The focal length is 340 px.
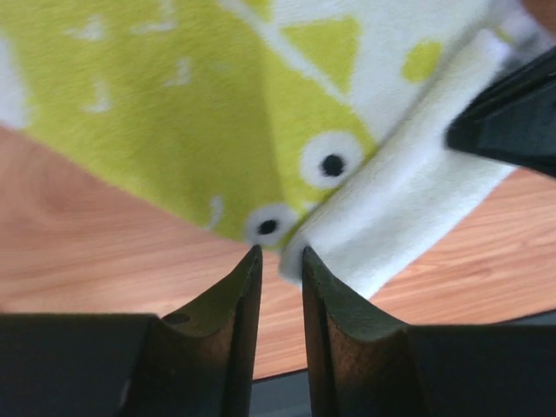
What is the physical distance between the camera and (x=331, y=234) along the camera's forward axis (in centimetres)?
14.3

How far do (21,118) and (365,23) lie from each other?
112 mm

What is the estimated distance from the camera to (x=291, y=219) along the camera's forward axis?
0.469 feet

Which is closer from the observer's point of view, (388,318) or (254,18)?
(388,318)

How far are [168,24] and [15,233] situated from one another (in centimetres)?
10.6

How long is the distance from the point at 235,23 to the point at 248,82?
0.017 metres

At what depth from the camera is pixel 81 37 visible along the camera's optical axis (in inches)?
3.80

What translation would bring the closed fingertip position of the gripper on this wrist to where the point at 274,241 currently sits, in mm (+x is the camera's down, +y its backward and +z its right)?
(-7, -3, -3)

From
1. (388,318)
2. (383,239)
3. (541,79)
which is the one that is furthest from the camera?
(383,239)

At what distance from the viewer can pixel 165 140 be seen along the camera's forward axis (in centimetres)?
11.6

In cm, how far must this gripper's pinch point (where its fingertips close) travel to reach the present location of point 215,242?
3.1

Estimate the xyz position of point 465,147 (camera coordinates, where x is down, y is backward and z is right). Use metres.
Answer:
(-0.023, -0.120, 0.065)

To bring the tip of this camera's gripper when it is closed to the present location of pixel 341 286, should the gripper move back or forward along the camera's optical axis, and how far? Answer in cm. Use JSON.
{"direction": "back", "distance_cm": 4.9}

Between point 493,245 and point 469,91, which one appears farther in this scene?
point 493,245

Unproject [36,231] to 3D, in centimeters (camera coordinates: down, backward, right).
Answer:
(0.8, -13.7, -10.2)

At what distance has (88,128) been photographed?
110 mm

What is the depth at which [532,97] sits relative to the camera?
3.87 inches

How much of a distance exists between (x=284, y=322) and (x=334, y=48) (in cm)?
14.8

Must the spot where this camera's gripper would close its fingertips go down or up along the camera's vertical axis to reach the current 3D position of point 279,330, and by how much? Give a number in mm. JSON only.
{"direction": "down", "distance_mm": 50}

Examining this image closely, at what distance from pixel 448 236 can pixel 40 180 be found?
18.4 centimetres

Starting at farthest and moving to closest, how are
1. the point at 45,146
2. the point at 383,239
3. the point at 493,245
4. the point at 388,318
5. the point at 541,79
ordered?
the point at 493,245 → the point at 383,239 → the point at 45,146 → the point at 541,79 → the point at 388,318

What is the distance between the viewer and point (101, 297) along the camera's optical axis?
0.539 feet

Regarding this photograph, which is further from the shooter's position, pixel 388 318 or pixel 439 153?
pixel 439 153

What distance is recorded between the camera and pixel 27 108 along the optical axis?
105mm

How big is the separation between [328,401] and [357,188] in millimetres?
85

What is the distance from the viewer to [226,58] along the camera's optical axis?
0.343 ft

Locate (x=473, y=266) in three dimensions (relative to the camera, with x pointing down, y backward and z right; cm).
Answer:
(3.1, -19.1, 10.8)
